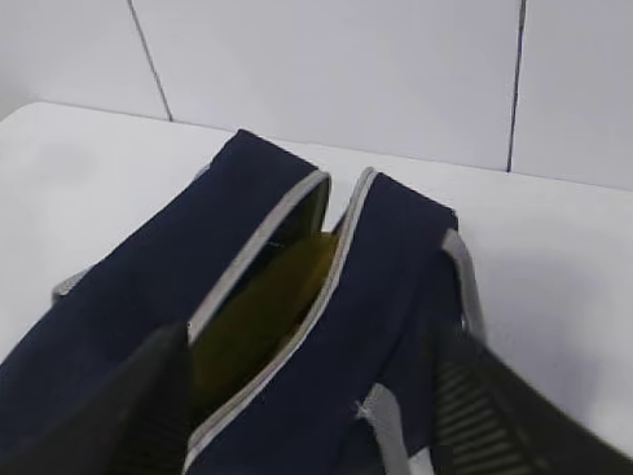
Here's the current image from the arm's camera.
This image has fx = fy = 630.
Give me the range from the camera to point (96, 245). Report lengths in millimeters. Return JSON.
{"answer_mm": 626}

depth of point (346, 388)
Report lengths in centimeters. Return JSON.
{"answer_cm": 26.4}

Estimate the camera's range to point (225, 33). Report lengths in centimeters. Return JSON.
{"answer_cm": 64.8}

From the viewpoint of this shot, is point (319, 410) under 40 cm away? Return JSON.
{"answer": true}

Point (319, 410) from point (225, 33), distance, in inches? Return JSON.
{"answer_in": 19.2}

